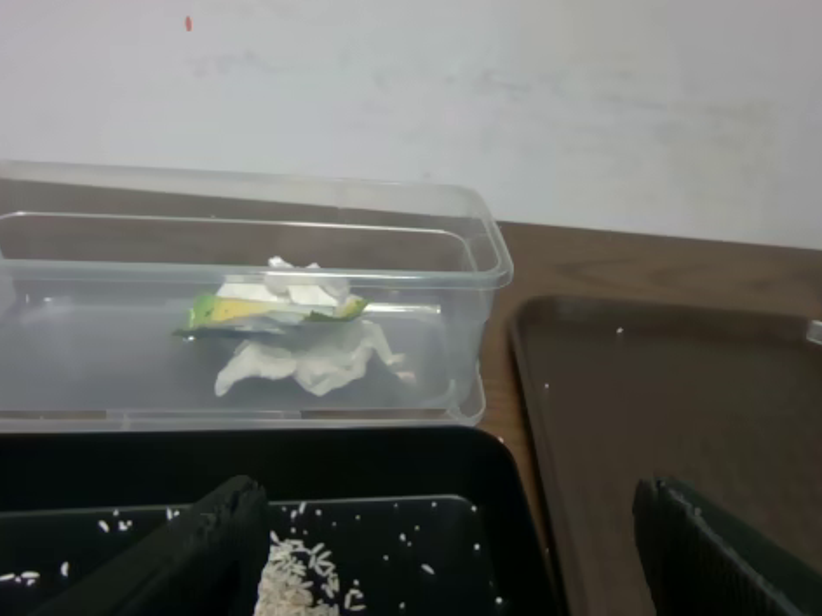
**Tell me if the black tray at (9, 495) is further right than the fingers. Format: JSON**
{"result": false}

